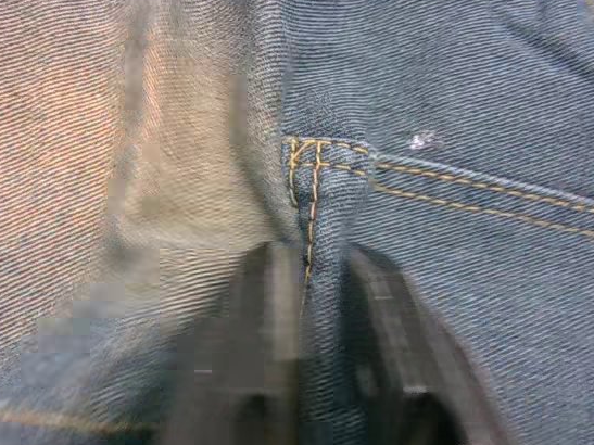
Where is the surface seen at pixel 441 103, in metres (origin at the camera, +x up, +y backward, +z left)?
(0.030, -0.109, -0.037)

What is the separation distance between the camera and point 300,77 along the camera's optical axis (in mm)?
104

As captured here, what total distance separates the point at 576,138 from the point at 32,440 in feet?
0.438

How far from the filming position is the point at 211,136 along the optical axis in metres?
0.102

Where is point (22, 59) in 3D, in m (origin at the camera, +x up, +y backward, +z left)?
(0.040, -0.104, 0.067)

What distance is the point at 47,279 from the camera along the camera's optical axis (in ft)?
0.310

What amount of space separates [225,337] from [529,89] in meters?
0.101

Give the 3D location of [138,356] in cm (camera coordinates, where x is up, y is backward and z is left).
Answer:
(-2.4, -7.5, 2.8)

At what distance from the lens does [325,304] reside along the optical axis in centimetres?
9.0

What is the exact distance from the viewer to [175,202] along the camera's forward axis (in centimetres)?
9.8

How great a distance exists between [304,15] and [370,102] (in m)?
0.027

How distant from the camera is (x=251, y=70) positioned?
0.101m

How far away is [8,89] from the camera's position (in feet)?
0.336

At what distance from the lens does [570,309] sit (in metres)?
0.100

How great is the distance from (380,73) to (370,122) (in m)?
0.014

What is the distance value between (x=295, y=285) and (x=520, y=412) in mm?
57

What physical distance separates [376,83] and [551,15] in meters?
0.054

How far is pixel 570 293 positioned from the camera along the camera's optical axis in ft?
0.333
